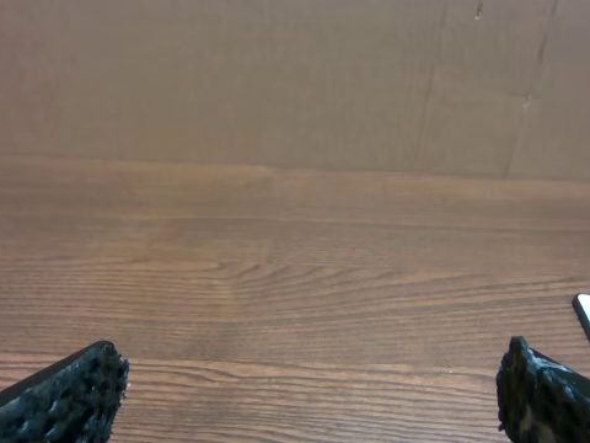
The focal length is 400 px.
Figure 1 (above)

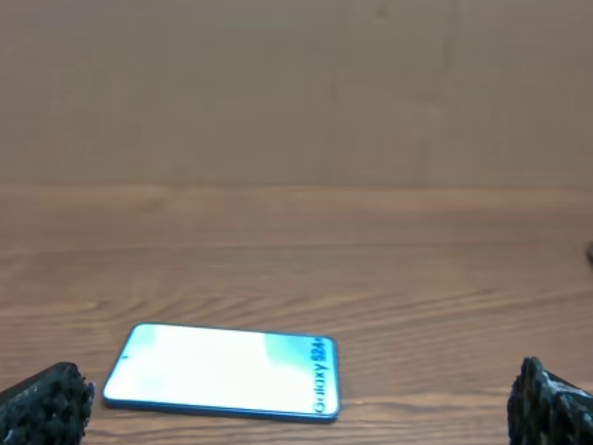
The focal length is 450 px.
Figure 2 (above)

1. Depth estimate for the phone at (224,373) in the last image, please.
31.6 cm
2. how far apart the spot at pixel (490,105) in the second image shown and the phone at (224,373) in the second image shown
52.8 cm
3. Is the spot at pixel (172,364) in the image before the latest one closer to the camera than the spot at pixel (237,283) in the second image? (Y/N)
Y
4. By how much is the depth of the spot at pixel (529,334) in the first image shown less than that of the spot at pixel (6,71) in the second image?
20.4 cm
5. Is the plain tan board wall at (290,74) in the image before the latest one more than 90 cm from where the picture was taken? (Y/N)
N
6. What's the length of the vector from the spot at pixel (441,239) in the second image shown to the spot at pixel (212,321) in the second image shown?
29.3 cm
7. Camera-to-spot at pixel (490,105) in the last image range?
63.1 cm
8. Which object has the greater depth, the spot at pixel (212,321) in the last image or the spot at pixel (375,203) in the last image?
The spot at pixel (375,203) in the last image
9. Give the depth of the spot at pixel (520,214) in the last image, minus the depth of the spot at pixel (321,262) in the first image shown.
19.3 cm
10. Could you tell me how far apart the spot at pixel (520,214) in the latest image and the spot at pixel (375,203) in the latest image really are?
19.9 cm
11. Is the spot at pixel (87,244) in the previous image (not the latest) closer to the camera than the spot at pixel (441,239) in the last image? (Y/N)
Y
